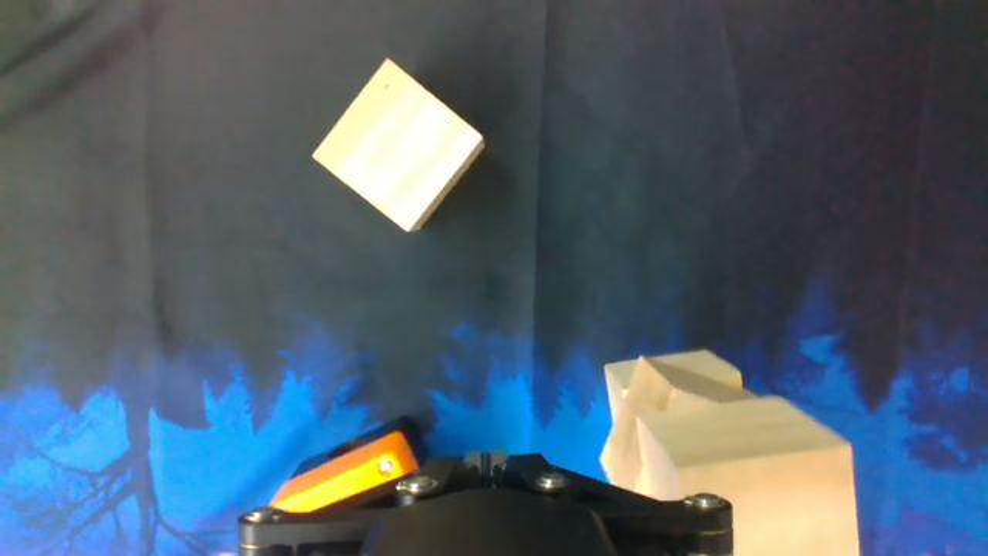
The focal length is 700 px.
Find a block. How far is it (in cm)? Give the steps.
Location: (399, 149)
Endpoints: (349, 107), (451, 187)
Size in the image = sqrt((451 - 349)**2 + (187 - 107)**2) = 130 px
Actual size ~ 6.2 cm
Depth = focal length * actual size / size in the image = 700 * 6.2 / 130 = 33.4 cm
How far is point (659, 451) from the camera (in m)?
0.258
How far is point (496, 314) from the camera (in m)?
0.408
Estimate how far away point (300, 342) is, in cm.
40.8
